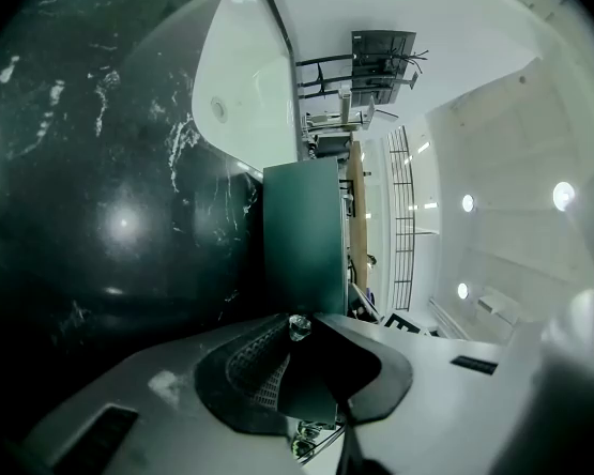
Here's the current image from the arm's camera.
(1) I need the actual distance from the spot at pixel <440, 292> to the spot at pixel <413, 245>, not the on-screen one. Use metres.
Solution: 2.25 m or so.
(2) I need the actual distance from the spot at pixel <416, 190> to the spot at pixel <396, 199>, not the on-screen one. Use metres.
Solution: 1.16 m or so.
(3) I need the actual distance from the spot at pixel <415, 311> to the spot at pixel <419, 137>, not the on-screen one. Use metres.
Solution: 7.06 m or so.
